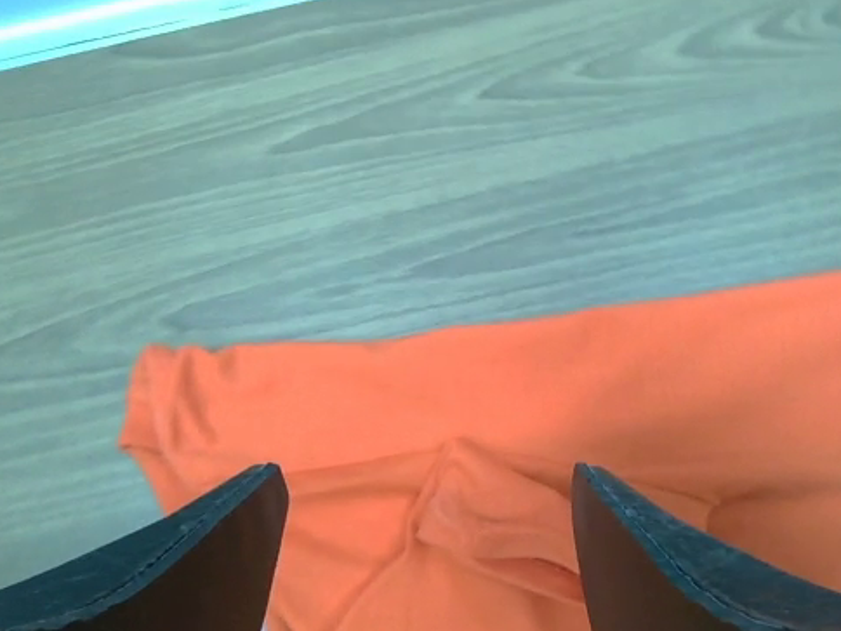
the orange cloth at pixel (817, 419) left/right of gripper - Right.
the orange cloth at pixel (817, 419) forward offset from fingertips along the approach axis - 9.0 centimetres.
